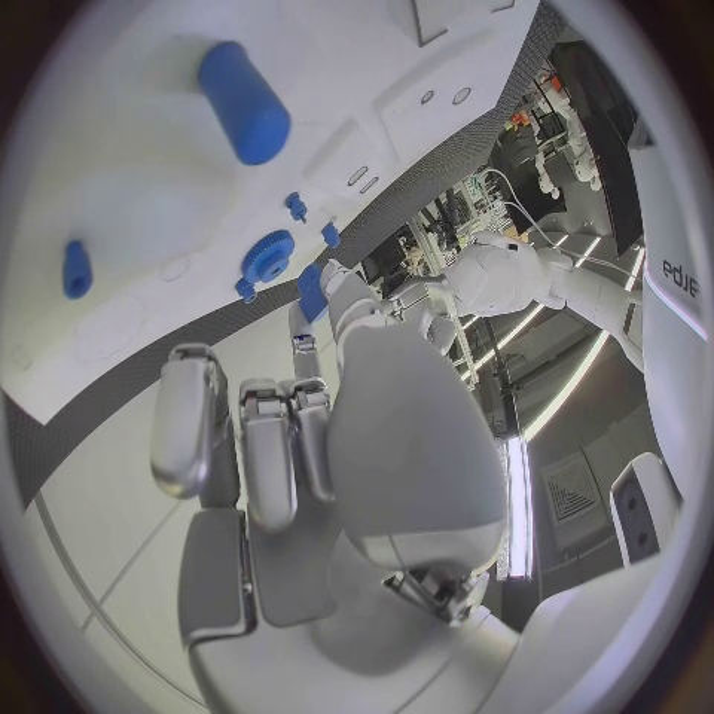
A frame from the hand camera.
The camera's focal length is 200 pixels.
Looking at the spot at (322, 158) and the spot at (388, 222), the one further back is the spot at (388, 222).
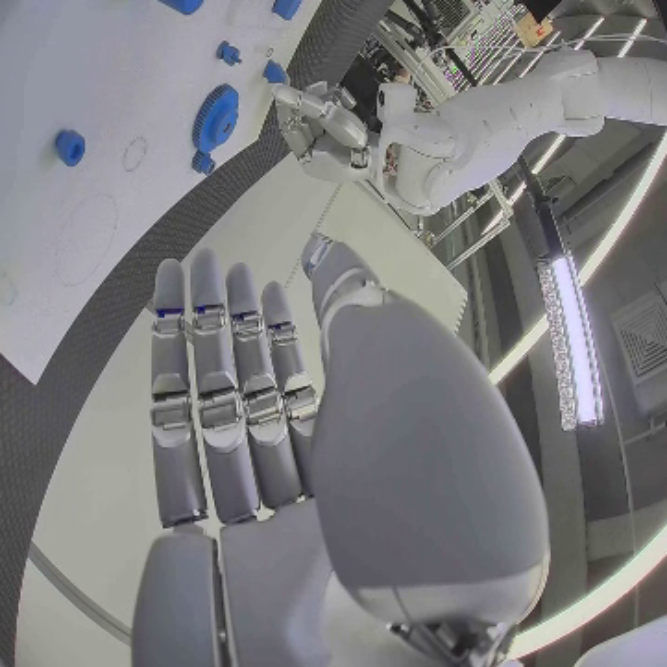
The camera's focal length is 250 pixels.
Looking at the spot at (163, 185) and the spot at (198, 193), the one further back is the spot at (198, 193).
